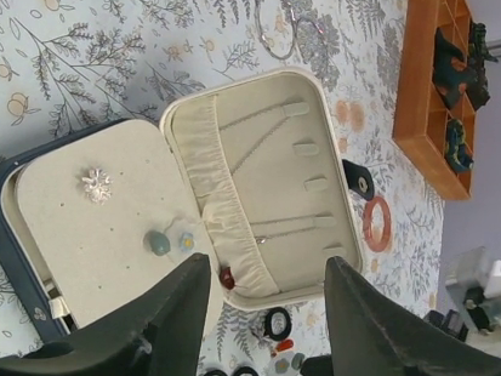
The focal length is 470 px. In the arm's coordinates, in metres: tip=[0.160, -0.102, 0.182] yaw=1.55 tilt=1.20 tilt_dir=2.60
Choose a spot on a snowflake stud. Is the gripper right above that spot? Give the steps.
Snowflake stud: pixel (96, 183)
Going straight down, the gripper lands at: (37, 256)
Offset right in the picture ≈ 0.030 m
Offset up in the picture ≈ 0.040 m
Picture right, in the arm's axes = (cos(yaw), sin(yaw)) = (cos(1.55), sin(1.55)) = (0.021, 1.000)
Picture up, in the arm's axes = (-sin(yaw), cos(yaw)) = (-1.000, 0.021)
Move = offset right * picture right + offset up * picture up = 0.030 * (0.021, 1.000) + 0.040 * (-1.000, 0.021) = (-0.039, 0.031) m
Target = tip + move = (0.160, -0.102) + (-0.039, 0.031) = (0.121, -0.071) m
Distance to move = sqrt((-0.039)^2 + 0.031^2) = 0.050 m
Lined up (within 0.02 m)? 0.050 >= 0.02, so no
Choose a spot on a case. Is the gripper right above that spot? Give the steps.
Case: pixel (242, 171)
Going straight down, the gripper lands at: (37, 256)
Offset right in the picture ≈ 0.122 m
Offset up in the picture ≈ 0.056 m
Picture right, in the arm's axes = (cos(yaw), sin(yaw)) = (cos(1.55), sin(1.55)) = (0.021, 1.000)
Picture up, in the arm's axes = (-sin(yaw), cos(yaw)) = (-1.000, 0.021)
Move = offset right * picture right + offset up * picture up = 0.122 * (0.021, 1.000) + 0.056 * (-1.000, 0.021) = (-0.053, 0.123) m
Target = tip + move = (0.160, -0.102) + (-0.053, 0.123) = (0.107, 0.021) m
Distance to move = sqrt((-0.053)^2 + 0.123^2) = 0.134 m
Lined up (within 0.02 m)? 0.134 >= 0.02, so no
